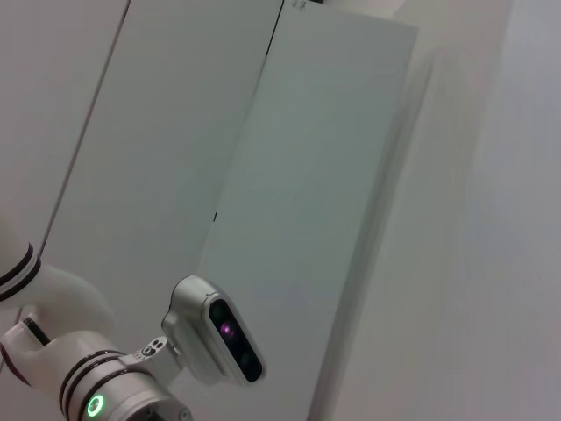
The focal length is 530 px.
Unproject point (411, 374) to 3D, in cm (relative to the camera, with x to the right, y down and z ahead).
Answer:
(21.2, 27.6, 90.6)

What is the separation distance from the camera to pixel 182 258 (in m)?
1.392

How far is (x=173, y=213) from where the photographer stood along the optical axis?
139.4 centimetres

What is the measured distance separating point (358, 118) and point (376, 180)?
16.1 cm

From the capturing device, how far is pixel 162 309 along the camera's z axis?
138.7cm

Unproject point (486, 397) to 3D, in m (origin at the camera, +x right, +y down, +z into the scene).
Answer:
(0.259, 0.240, 0.694)

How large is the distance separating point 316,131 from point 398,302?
1.688 ft

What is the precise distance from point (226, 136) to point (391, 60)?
46.0 centimetres

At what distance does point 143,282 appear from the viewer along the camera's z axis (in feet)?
4.546

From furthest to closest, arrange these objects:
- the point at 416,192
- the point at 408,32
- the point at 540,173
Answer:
1. the point at 408,32
2. the point at 416,192
3. the point at 540,173

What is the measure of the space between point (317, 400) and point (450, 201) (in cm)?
65.4

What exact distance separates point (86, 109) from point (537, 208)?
1.129m

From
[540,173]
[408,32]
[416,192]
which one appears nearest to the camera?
[540,173]

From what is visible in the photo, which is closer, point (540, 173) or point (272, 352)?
point (540, 173)

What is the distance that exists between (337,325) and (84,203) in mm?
720

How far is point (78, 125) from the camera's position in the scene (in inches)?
54.81

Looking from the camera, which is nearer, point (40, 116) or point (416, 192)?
point (416, 192)

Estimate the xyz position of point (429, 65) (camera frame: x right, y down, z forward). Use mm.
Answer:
(320, -330, 1200)

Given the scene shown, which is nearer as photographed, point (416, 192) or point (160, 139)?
point (416, 192)

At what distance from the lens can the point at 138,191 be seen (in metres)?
1.394

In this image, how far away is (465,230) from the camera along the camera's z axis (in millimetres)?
857

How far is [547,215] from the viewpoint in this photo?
2.239ft

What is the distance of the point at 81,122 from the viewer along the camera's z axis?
139.4cm
